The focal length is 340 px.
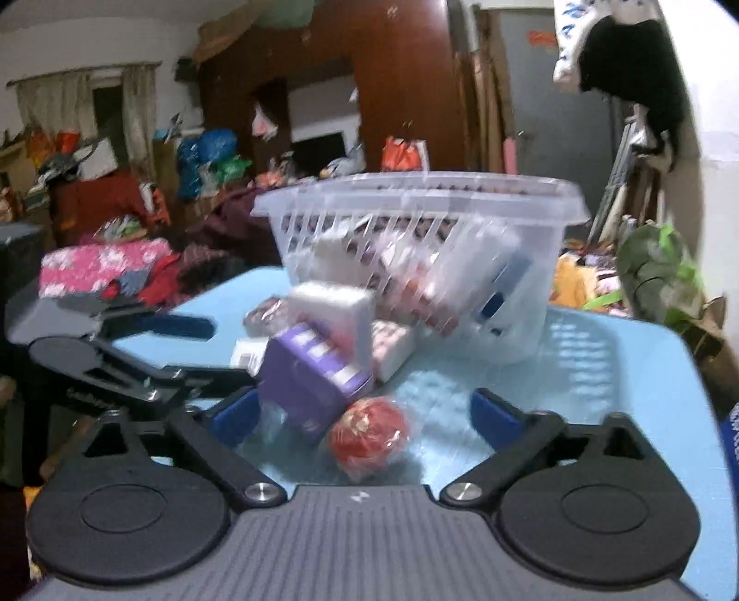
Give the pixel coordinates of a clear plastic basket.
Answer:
[416,194]

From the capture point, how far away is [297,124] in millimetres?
3065

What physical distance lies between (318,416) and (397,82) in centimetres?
250.7

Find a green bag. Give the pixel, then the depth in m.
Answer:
[661,273], 0.632 m

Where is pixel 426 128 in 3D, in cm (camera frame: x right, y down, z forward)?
(40.9, -124.7, 210.7)

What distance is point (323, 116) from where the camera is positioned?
2.897 m

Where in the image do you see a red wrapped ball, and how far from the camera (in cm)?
(370,435), 15.3 cm

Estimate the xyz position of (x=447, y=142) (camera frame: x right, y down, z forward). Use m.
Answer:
(0.542, -1.133, 2.086)

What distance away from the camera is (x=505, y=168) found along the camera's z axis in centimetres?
228.8

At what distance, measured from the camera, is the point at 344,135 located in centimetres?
285.9

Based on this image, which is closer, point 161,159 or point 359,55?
point 359,55

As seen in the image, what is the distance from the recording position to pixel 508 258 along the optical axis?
0.685 ft

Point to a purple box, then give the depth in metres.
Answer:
(314,375), 0.171 metres

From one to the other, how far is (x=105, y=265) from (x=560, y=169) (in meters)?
2.906

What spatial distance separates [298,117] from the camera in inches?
119.31

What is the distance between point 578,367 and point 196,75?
4.252 meters

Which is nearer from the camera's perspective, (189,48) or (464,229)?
(464,229)

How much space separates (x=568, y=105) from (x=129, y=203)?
3.691 m

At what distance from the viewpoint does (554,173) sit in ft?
6.845

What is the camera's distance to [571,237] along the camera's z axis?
2182 millimetres

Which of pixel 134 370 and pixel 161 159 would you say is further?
pixel 161 159
